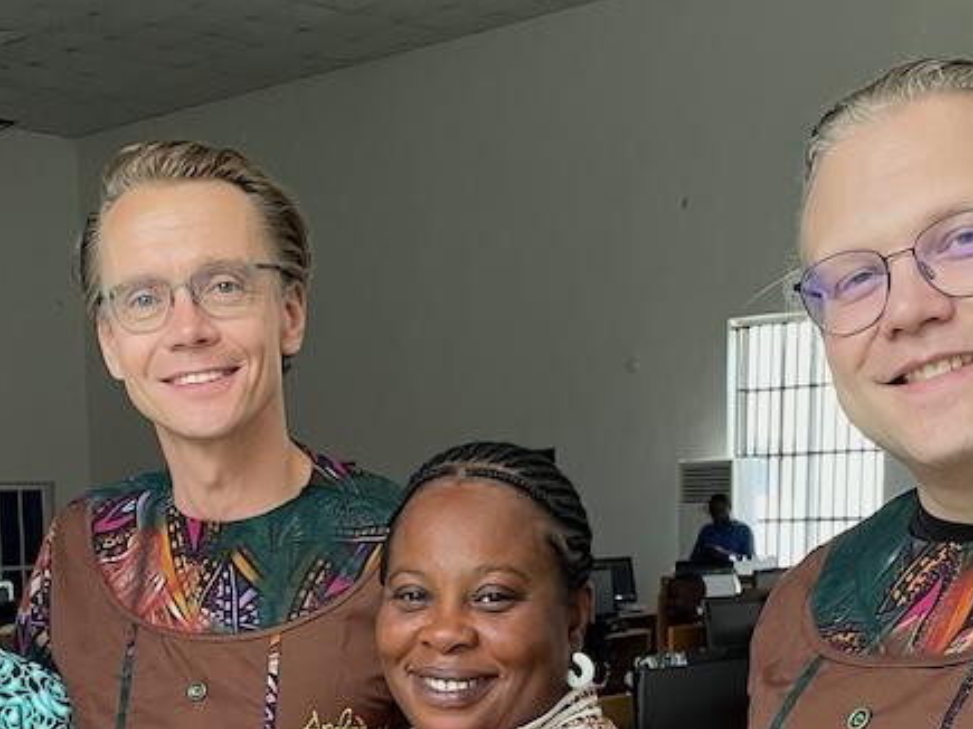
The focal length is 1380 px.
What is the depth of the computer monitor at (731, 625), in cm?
504.7
